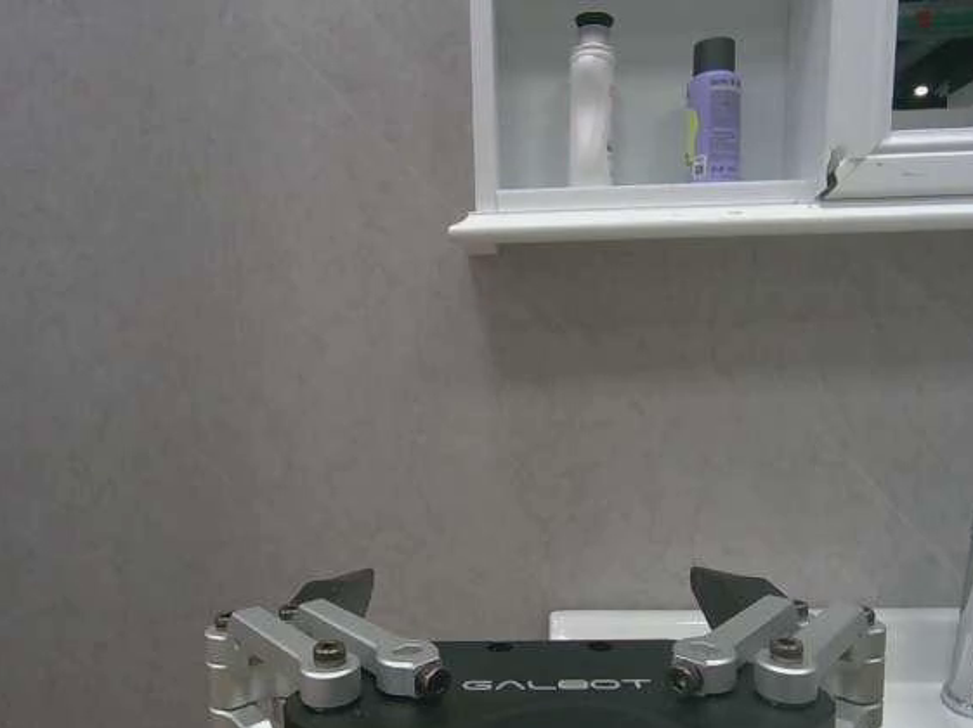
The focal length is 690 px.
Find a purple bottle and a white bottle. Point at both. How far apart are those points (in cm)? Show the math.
Purple bottle: at (713, 137), depth ~ 56.4 cm
White bottle: at (594, 56), depth ~ 56.5 cm
Difference across the image ~ 12.1 cm
Depth difference = 56.5 - 56.4 = 0.1 cm
Distance = sqrt(difference across the image**2 + depth difference**2) = sqrt(12.1**2 + 0.1**2) = 12.1 cm
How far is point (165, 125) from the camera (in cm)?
66.7
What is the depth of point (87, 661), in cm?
76.4
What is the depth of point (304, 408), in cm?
70.2
